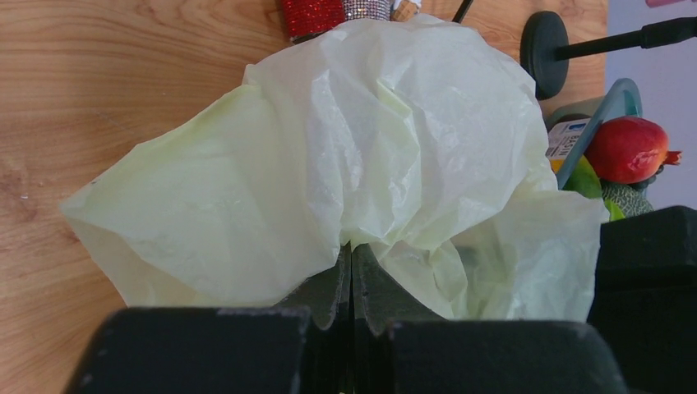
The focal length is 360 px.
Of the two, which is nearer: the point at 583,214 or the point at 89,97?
the point at 583,214

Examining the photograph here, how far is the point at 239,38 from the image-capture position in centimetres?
22.4

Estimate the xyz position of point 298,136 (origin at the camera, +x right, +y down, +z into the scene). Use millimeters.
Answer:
(-18, -21, 116)

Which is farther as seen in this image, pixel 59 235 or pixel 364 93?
pixel 59 235

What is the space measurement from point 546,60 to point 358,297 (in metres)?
0.475

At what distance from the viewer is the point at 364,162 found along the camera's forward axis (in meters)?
0.116

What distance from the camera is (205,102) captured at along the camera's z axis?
215 millimetres

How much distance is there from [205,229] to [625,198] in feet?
1.663

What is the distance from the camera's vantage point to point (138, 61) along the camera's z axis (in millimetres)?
192

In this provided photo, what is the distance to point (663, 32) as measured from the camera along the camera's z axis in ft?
1.201

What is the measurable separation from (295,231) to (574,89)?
0.582m

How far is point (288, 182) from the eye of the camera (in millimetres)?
120

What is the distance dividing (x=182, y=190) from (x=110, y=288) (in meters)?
0.117

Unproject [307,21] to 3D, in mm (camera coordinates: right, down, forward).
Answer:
(-30, -112, 221)

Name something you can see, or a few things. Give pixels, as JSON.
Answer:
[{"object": "film", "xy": [370, 139]}]

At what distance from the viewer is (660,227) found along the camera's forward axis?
0.399 feet

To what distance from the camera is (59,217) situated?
0.585ft

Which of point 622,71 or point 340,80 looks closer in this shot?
point 340,80
